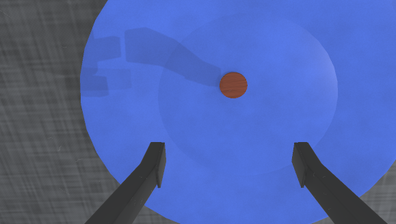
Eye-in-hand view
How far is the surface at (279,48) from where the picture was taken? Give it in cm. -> 22.2
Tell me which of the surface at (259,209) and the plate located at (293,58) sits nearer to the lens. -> plate located at (293,58)
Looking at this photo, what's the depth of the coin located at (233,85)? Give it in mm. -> 236
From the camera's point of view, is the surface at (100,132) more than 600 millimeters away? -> No
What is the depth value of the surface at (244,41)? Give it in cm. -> 22.1
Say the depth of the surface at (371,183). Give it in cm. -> 24.8
